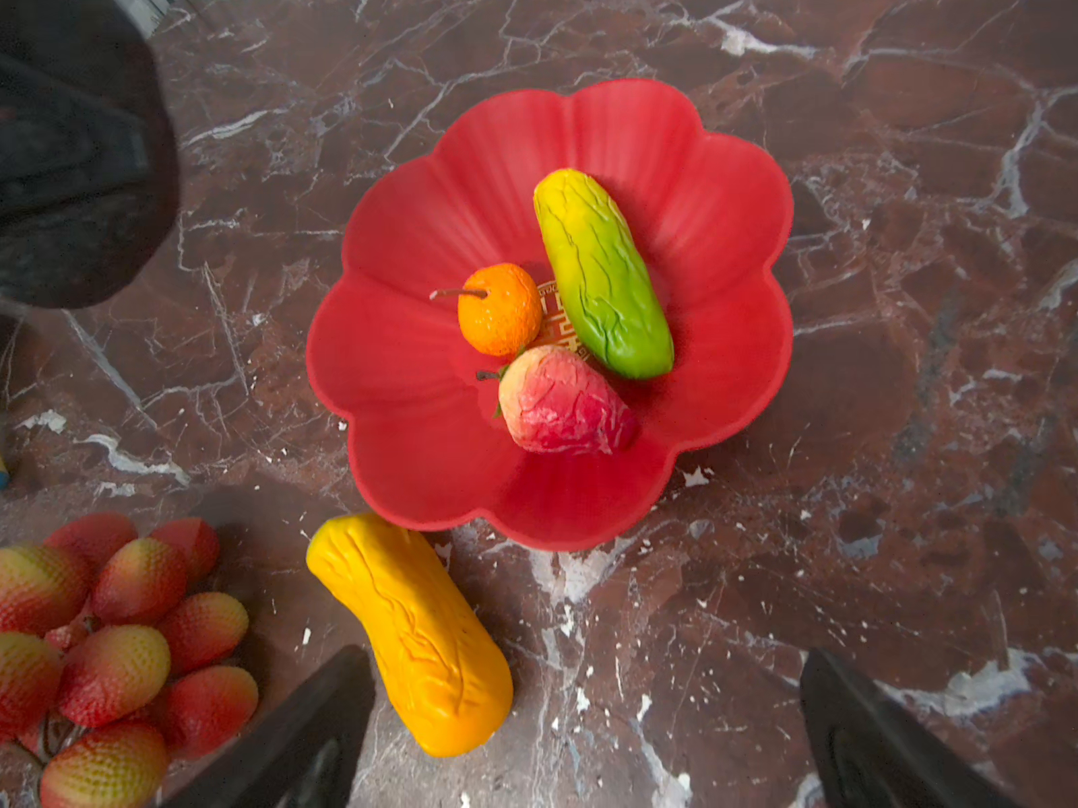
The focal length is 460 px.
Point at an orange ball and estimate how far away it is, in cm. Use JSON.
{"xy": [501, 318], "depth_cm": 24.6}
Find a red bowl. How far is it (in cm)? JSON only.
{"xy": [699, 189], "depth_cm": 24.7}
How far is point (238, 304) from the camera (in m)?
0.349
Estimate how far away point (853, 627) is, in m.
0.196
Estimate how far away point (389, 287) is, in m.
0.277
